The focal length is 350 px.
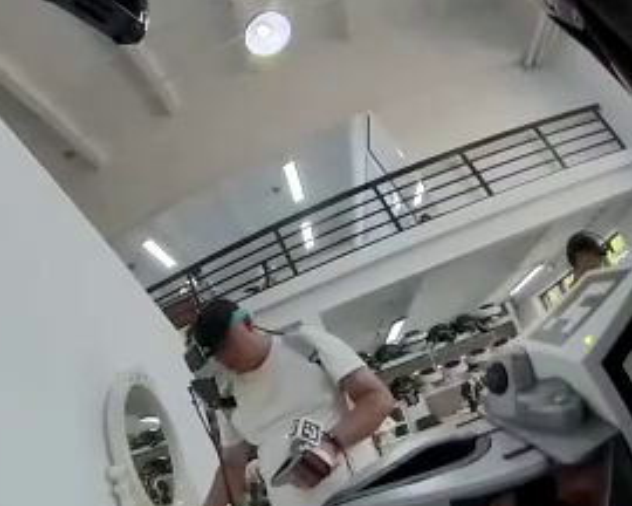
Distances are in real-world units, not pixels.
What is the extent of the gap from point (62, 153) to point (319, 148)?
3.442m

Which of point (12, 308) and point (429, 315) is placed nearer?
point (12, 308)

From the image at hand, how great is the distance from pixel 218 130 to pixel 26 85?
2415 millimetres

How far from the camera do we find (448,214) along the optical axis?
453.0cm

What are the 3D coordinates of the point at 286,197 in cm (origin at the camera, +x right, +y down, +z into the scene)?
(-38.1, -75.9, 525.2)

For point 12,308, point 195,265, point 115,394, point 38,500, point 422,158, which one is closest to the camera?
point 38,500

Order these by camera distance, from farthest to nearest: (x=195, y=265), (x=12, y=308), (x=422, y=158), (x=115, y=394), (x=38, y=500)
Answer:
1. (x=422, y=158)
2. (x=195, y=265)
3. (x=115, y=394)
4. (x=12, y=308)
5. (x=38, y=500)

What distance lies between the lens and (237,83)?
472.7 cm

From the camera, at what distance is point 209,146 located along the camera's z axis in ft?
15.738

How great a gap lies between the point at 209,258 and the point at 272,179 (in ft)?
4.674

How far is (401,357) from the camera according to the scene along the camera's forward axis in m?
4.304

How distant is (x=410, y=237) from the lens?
4.431m

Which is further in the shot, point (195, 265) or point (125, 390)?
point (195, 265)

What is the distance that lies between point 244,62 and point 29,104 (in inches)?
105.37

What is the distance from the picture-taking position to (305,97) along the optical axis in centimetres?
498.1

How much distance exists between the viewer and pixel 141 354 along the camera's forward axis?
165.0 centimetres

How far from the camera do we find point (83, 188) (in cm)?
449.0

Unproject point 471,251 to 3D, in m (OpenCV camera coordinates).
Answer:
(1.741, -0.077, 4.353)

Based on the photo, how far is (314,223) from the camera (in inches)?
195.20

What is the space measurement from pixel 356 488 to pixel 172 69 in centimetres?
505.8

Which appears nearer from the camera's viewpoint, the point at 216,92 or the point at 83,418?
the point at 83,418

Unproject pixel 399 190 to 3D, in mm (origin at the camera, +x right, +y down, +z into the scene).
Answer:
(1045, -785, 4979)

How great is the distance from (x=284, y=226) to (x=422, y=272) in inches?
69.54
